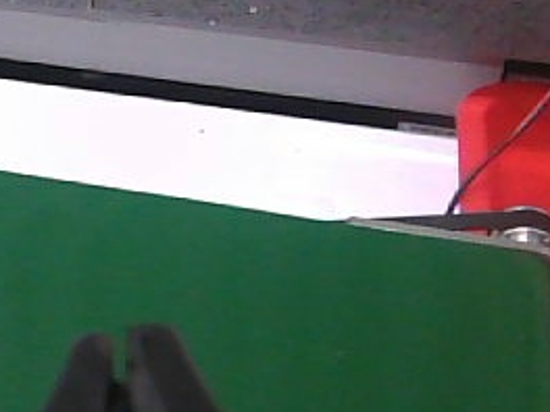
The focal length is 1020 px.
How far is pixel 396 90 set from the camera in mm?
573

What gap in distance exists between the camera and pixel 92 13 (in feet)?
1.807

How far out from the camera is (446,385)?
1.155 feet

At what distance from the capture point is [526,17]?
517 mm

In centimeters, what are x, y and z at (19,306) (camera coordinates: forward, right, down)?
(36.3, -9.1, 3.7)

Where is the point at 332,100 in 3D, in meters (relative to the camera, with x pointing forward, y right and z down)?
(0.584, 0.032, -0.059)

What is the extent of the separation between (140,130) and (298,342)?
23.6 centimetres

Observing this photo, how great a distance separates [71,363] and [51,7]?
47.9 cm

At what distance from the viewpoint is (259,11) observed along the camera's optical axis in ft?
1.756

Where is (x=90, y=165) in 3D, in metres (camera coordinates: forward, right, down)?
(0.540, -0.098, -0.021)

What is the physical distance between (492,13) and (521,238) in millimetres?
152

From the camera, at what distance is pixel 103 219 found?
0.402 metres

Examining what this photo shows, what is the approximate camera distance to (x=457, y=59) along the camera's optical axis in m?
0.544

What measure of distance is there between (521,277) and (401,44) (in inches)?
7.18

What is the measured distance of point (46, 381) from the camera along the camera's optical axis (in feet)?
1.113

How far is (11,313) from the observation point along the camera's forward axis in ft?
1.182
